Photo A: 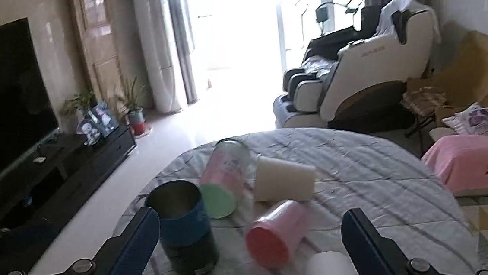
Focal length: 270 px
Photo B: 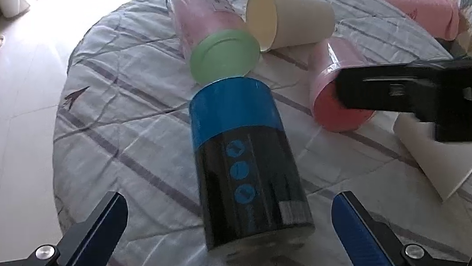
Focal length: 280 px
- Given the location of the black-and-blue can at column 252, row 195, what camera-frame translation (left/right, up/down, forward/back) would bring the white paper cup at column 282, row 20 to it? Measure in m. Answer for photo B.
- 0.040 meters left, 0.132 meters down, 0.114 meters back
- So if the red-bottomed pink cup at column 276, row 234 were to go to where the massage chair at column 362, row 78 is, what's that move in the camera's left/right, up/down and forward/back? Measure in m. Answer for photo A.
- 0.712 meters right, 0.510 meters up, 1.326 meters forward
